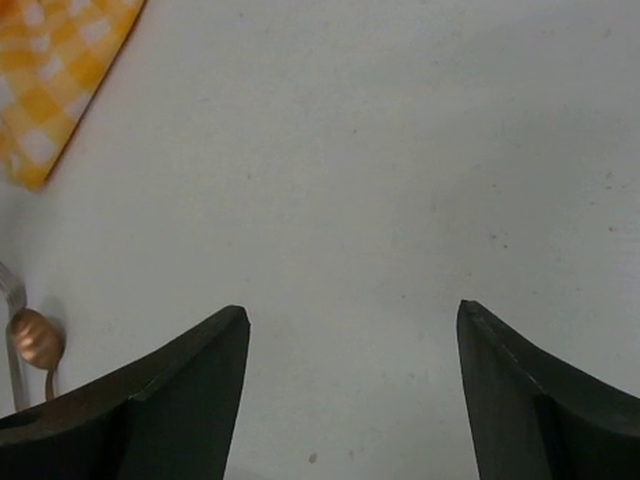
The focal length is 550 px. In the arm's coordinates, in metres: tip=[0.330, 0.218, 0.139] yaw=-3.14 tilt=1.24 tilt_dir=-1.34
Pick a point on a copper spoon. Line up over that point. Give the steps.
Copper spoon: at (38, 340)
Spot straight below the gripper: (501, 350)
Error right in the picture: about -0.360 m
Error up in the picture: about 0.027 m
Picture right, in the arm's axes = (cos(yaw), sin(yaw)) = (cos(-3.14), sin(-3.14)) = (-1.000, -0.002)
Picture up, in the arm's axes = (-sin(yaw), cos(yaw)) = (0.002, -1.000)
Move = error right * picture right + error up * picture up = -0.360 * (-1.000, -0.002) + 0.027 * (0.002, -1.000) = (0.360, -0.026) m
Target = tip + move = (0.330, 0.218) + (0.360, -0.026) = (0.690, 0.192) m
Length of the move = sqrt(0.360^2 + (-0.026)^2) = 0.361 m
Lined up before moving (within 0.02 m)? 0.361 >= 0.02, so no
